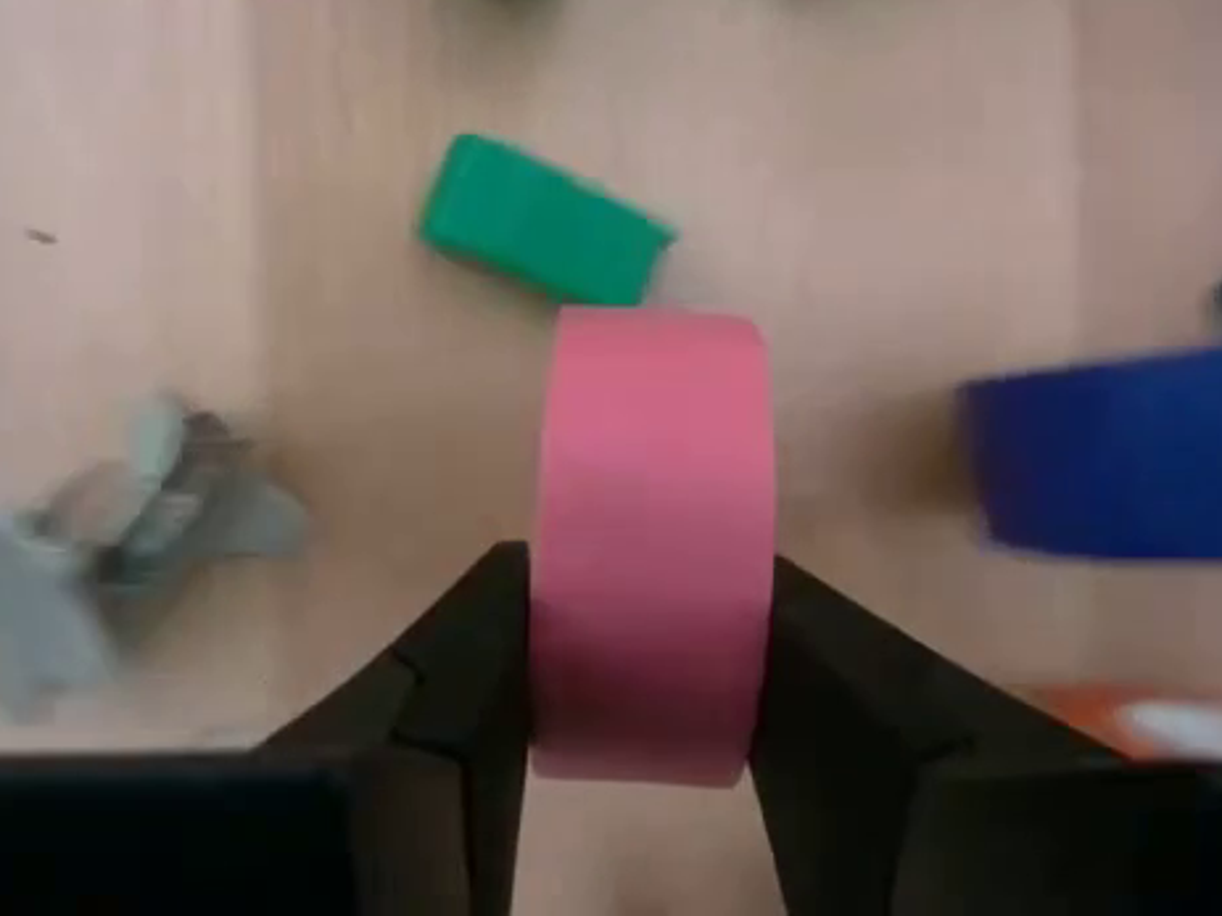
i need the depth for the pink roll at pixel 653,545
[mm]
84
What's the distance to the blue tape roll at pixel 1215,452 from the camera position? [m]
0.095
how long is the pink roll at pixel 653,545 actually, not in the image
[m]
0.052
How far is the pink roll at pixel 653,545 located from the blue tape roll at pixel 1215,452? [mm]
65
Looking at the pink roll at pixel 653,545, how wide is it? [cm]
2.3
